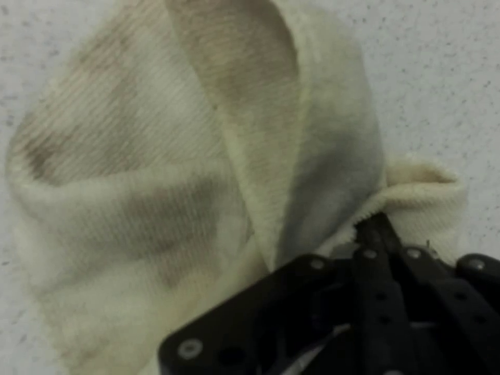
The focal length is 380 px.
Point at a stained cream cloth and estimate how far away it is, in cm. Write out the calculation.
Location: (186, 198)
Opposite edges: (14, 232), (372, 101)
Size in pixels = sqrt((372 - 14)**2 + (232 - 101)**2) = 381 px
Real size ~ 13.9 cm
Depth = focal length * real size / size in pixels = 380 * 13.9 / 381 = 13.9 cm
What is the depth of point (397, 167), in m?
0.17
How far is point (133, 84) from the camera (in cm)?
13.3
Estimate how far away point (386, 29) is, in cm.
15.6
